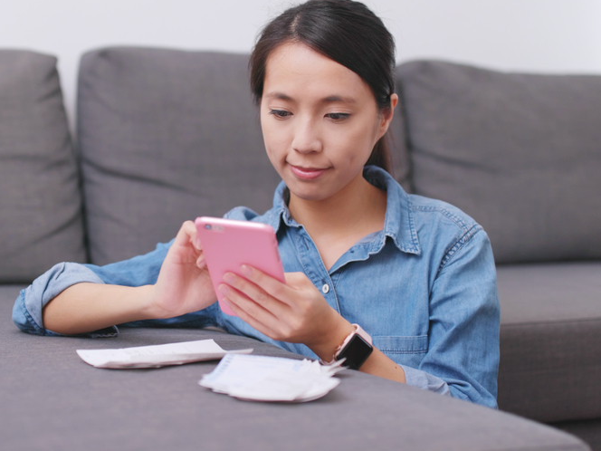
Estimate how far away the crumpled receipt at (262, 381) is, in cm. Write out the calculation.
Opposite edges: (203, 375), (335, 386)
Physical size ≈ 14.3 cm
Size in pixels = √((335 - 203)² + (386 - 375)²) = 132 px
Focal length ≈ 660 px
Distance = focal length · physical size / size in pixels = 660 · 14.3 / 132 = 71.5 cm
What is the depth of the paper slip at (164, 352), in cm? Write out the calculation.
Opposite edges: (85, 363), (250, 348)
Physical size ≈ 20.4 cm
Size in pixels = √((250 - 85)² + (363 - 348)²) = 166 px
Distance = focal length · physical size / size in pixels = 660 · 20.4 / 166 = 81.1 cm
